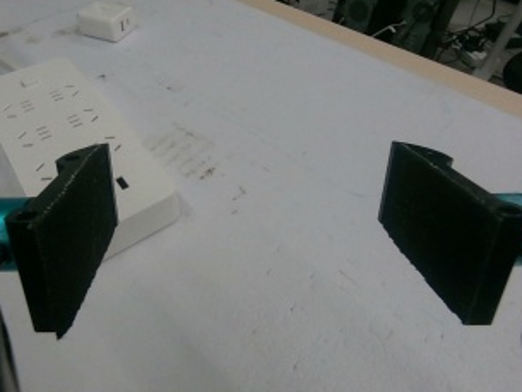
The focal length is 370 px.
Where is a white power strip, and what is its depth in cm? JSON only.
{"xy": [52, 113], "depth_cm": 30.0}
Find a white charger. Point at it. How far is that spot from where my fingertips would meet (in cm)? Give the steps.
Where the fingertips would meet: at (248, 207), depth ≈ 11.2 cm
White charger: at (106, 19), depth ≈ 42.0 cm
Ahead = object depth - fingertip depth = 42.0 - 11.2 = 30.8 cm
Right of the fingertips ≈ -13.5 cm
Down from the fingertips ≈ -19.5 cm
Distance = sqrt(ahead^2 + right^2 + down^2) = sqrt(30.8^2 + (-13.5)^2 + (-19.5)^2) = 38.9 cm
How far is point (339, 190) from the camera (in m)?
0.29
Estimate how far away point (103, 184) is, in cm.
10.9
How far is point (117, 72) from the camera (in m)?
0.40
